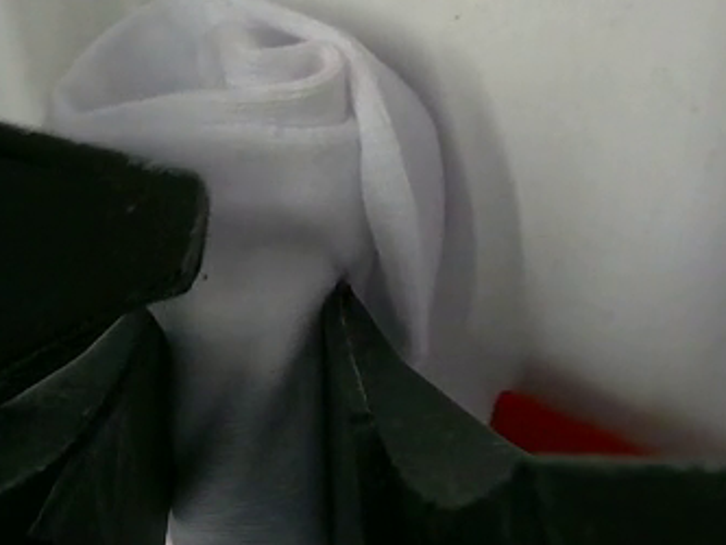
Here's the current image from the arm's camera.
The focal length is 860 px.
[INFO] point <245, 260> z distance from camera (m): 0.120
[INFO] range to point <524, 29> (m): 0.114
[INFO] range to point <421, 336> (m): 0.140
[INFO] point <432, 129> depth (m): 0.129
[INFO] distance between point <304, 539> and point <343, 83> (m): 0.068
